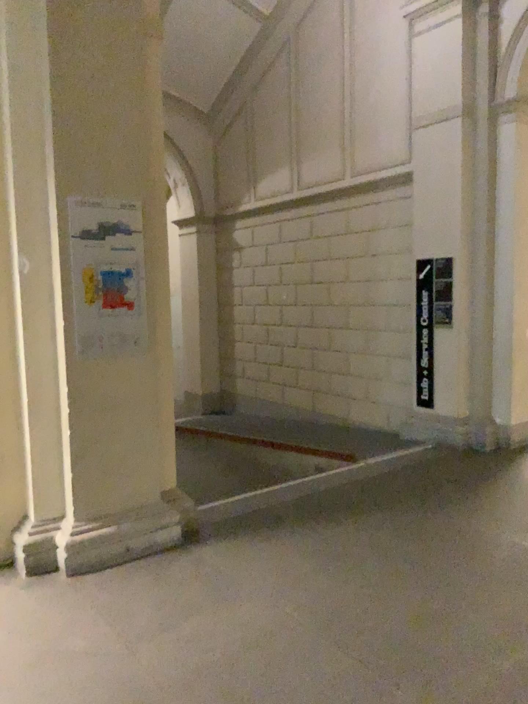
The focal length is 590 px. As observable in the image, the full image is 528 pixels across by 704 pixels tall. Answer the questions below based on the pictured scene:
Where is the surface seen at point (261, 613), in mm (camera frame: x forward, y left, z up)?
(2844, 18, -1262)

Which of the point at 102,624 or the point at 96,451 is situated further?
the point at 96,451

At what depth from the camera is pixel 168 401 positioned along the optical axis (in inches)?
143

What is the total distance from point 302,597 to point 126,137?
2679 mm

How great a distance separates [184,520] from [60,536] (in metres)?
0.74

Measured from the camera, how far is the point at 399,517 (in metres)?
3.96

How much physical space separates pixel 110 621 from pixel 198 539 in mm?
947

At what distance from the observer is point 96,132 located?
3289 mm

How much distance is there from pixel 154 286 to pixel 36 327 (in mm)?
705

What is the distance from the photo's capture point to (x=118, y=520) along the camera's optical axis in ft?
11.4

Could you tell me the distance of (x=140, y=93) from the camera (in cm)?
343

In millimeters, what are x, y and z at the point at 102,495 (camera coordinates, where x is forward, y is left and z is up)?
(3455, 951, -845)

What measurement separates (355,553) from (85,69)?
311 centimetres

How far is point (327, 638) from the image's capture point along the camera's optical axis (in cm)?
263

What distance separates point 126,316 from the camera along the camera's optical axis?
136 inches

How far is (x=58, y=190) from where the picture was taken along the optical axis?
3.18m

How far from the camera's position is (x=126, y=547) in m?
3.45

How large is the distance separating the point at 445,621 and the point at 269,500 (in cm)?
170

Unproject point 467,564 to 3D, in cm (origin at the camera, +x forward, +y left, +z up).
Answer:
(330, -113, -119)

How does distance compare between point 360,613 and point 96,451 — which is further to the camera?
point 96,451
